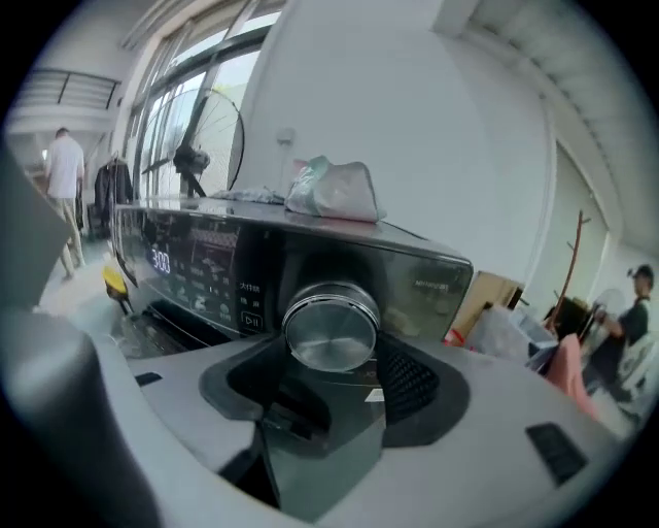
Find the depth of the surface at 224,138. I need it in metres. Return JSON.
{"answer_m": 0.753}

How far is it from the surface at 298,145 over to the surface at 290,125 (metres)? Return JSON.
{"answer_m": 0.152}

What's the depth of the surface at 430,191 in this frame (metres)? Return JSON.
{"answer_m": 0.785}

